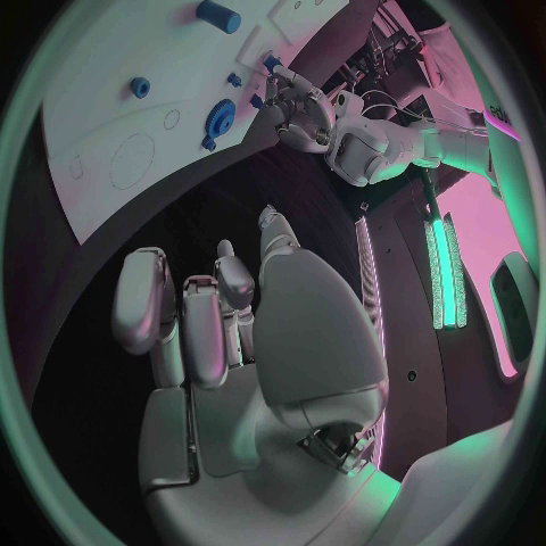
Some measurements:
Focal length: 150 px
how far is it the surface at column 389, row 241 to the surface at column 148, row 196 225.7cm
how far is it the surface at column 248, row 106 to the surface at column 382, row 211 264.1cm
how far is it the surface at column 175, row 180 to the surface at column 390, row 287 181.5cm
From the camera, how far is the surface at column 389, row 241? 160.0cm
